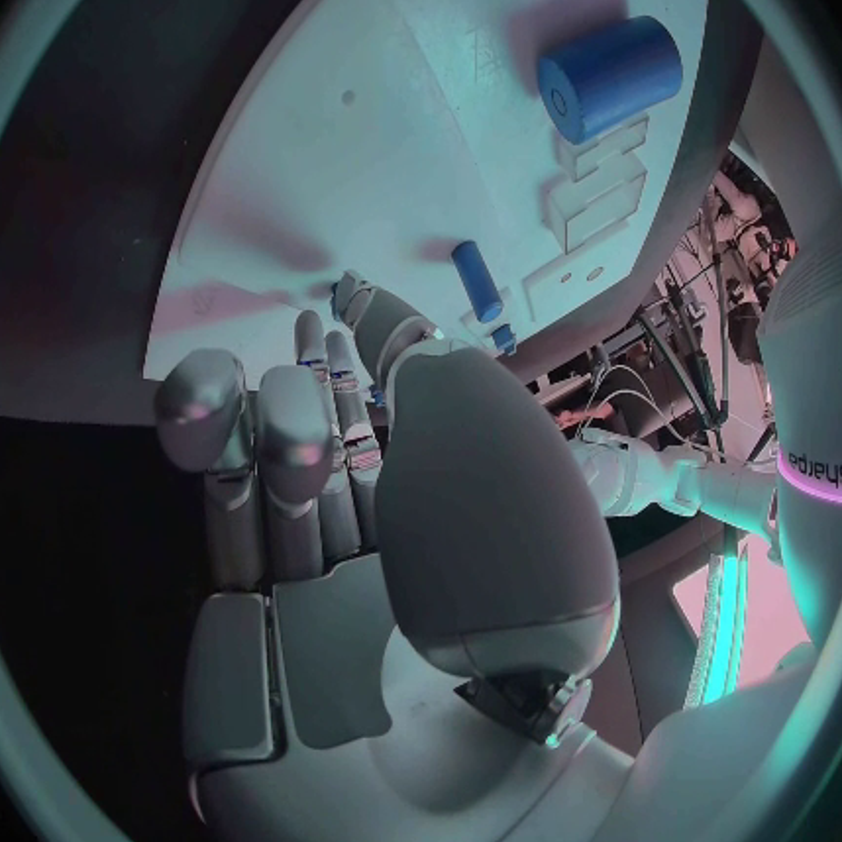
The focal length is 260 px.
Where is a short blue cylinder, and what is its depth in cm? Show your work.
Position in the image: (483, 297)
Edge pixels: (462, 245), (493, 319)
Apparent size = sqrt((493 - 462)**2 + (319 - 245)**2) = 80 px
Actual size ~ 4.1 cm
Distance = focal length * actual size / apparent size = 260 * 4.1 / 80 = 13.3 cm
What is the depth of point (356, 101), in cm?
7.2
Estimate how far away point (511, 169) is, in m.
0.12
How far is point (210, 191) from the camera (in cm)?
7.4
